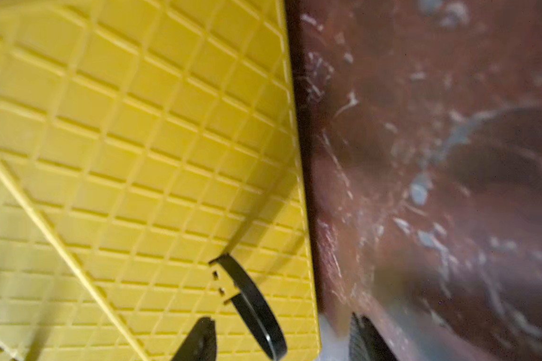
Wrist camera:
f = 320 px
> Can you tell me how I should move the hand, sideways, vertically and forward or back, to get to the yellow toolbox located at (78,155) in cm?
5 cm left, then 5 cm up, then 1 cm forward
